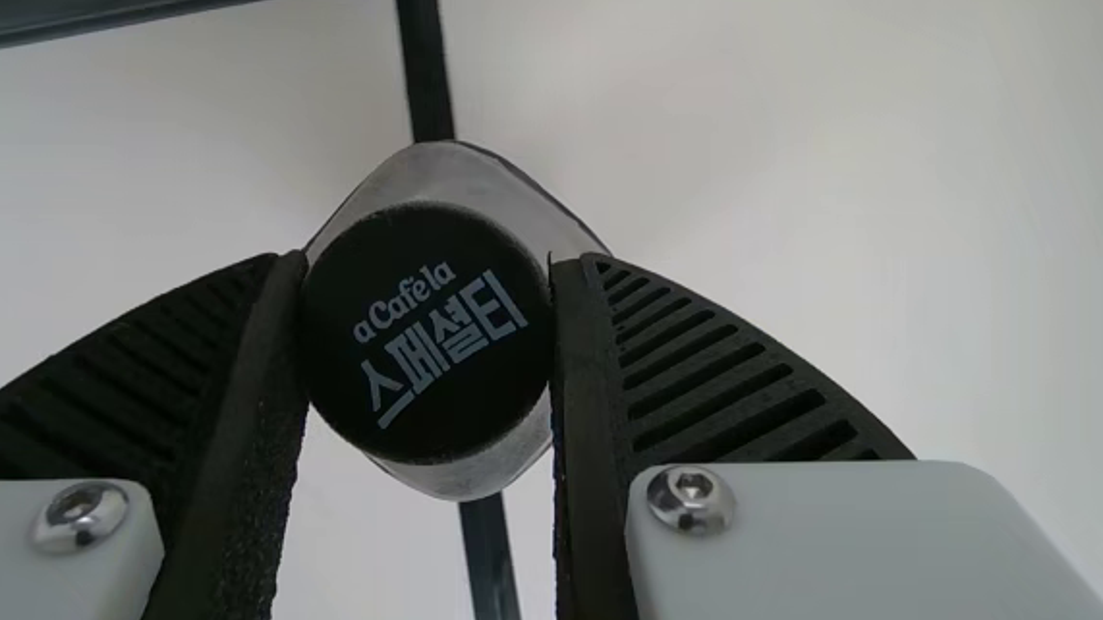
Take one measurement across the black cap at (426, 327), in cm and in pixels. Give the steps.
Physical span ≈ 3.7 cm
Opposite edges: (426, 203), (426, 462)
Apparent span = 462 - 203 = 259 px
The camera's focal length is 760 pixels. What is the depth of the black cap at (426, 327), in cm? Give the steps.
Depth = focal length · physical span / apparent span = 760 · 3.7 / 259 = 10.9 cm
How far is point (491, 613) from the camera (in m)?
0.299
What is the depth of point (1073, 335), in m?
0.315
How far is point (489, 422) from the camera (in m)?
0.108
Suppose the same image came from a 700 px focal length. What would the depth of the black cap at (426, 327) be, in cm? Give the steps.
Depth = focal length · physical span / apparent span = 700 · 3.7 / 259 = 10.0 cm
